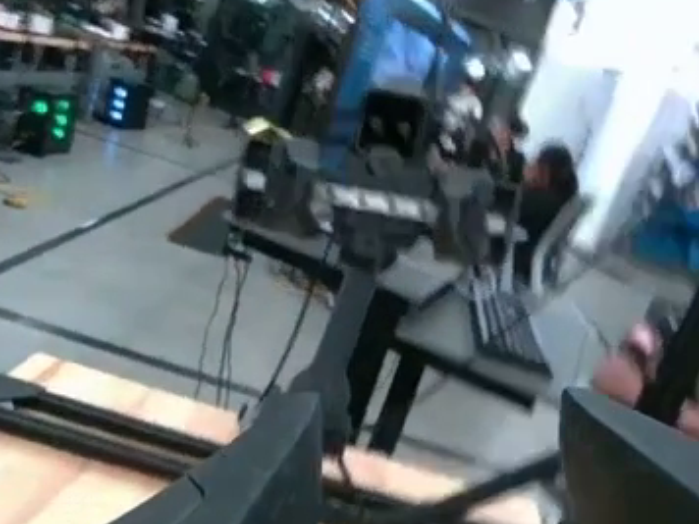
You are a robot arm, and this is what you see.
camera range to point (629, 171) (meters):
4.4
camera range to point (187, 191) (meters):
5.3
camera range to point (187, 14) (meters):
5.6
